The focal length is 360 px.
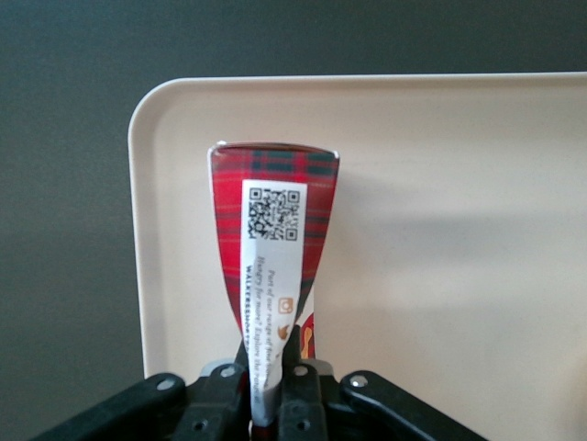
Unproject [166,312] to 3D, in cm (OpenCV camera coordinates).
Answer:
(-7.9, 5.3, 21.7)

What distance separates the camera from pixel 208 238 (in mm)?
216

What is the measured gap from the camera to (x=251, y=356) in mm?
111

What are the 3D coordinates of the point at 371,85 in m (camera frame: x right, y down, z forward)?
(0.045, -0.083, 0.212)

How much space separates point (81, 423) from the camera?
0.302 feet

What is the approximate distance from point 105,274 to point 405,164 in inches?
7.68

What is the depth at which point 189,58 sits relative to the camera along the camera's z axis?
0.683 ft

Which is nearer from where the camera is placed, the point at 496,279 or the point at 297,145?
the point at 297,145

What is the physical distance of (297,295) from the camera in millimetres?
112

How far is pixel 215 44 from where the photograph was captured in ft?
0.683

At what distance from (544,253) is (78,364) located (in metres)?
0.300

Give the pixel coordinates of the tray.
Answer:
(458,130)

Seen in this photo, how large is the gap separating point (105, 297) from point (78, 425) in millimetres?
139

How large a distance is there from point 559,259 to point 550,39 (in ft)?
0.444

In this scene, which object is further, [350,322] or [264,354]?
[350,322]

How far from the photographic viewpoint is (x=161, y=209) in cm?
21.3

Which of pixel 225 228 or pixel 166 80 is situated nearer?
pixel 225 228

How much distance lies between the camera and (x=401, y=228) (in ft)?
0.722
